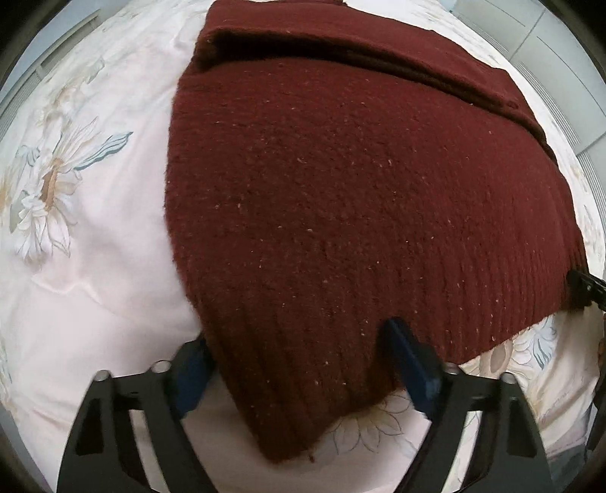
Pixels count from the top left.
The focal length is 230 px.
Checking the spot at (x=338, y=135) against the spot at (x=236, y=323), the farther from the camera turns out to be the spot at (x=338, y=135).
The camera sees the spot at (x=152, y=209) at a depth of 4.6 inches.
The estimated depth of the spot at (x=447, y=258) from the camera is 4.9 inches.
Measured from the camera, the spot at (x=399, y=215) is 4.9 inches away.
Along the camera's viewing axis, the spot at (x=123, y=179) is 4.6 inches out.
